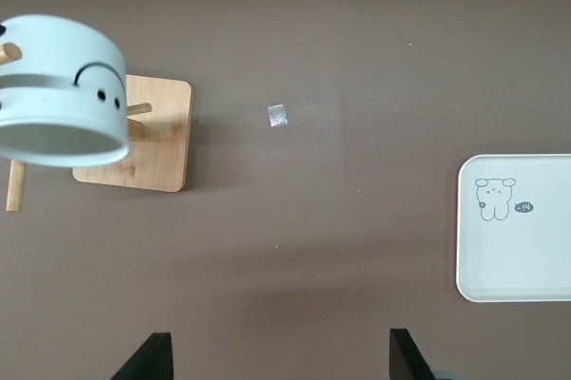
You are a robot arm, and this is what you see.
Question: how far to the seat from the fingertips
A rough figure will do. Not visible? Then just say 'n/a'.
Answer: n/a

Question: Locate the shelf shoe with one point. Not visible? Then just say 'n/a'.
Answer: n/a

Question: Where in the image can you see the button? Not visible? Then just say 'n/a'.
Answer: n/a

